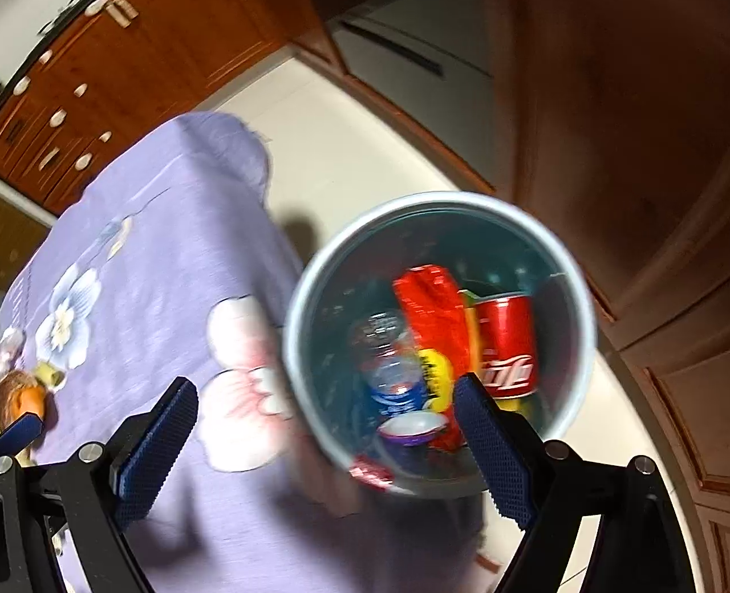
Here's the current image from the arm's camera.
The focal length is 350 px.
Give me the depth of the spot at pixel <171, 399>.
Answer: 3.6 inches
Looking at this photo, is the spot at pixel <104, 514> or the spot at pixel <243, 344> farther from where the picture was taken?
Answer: the spot at pixel <243, 344>
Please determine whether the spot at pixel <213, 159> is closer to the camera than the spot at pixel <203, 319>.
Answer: no
